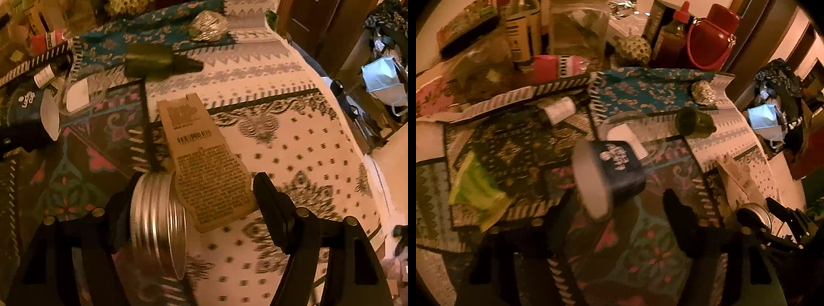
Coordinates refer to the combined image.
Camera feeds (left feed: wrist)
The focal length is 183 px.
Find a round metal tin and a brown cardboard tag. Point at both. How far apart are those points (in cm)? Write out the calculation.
Round metal tin: at (157, 224), depth ~ 8.1 cm
Brown cardboard tag: at (208, 165), depth ~ 12.3 cm
Offset in the image plane ~ 3.6 cm
Depth offset = 12.3 - 8.1 = 4.2 cm
Distance = sqrt(offset in the image plane**2 + depth offset**2) = sqrt(3.6**2 + 4.2**2) = 5.5 cm
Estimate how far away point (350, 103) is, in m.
1.009
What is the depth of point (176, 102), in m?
0.177
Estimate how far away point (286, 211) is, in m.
0.073
